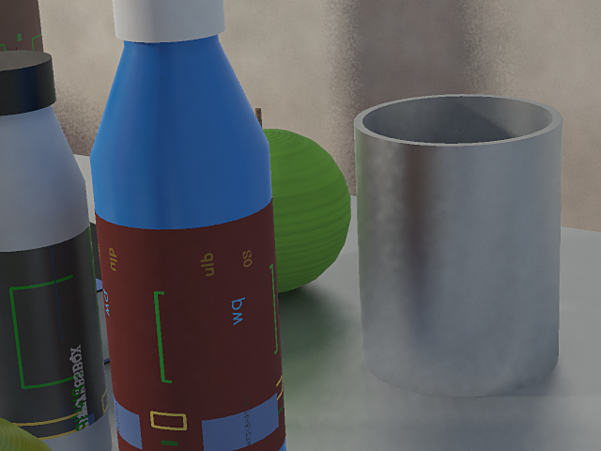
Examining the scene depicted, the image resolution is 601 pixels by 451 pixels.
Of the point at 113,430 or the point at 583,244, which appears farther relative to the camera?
the point at 583,244

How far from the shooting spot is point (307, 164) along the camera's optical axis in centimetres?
53.2

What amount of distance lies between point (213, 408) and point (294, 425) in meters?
0.073

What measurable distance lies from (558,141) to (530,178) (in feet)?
0.066

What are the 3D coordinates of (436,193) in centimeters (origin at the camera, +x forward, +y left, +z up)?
(43.8, -4.4, 1.1)

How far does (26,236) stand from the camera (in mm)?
391

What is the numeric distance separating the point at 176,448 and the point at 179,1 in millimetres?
125

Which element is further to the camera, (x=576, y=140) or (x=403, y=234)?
(x=576, y=140)

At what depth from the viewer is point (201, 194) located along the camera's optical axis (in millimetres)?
358

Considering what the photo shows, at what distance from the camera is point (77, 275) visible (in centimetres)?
40.5

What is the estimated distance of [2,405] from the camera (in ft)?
1.342

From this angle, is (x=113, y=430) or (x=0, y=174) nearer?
(x=0, y=174)

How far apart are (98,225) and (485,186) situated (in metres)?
0.131

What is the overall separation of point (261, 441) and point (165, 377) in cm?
3.6

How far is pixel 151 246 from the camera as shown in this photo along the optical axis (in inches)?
14.26

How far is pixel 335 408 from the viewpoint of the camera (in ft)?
1.497

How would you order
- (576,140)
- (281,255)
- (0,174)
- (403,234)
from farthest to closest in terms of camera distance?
(576,140), (281,255), (403,234), (0,174)

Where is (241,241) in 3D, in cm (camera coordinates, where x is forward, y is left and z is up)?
(36.8, 1.6, -0.4)

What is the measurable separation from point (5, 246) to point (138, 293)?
0.049 m

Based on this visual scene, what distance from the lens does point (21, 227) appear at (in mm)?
390

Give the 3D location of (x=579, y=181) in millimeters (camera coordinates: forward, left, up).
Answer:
(773, -161, 25)

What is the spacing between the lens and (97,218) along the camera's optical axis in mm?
376

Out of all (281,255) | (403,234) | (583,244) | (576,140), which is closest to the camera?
(403,234)
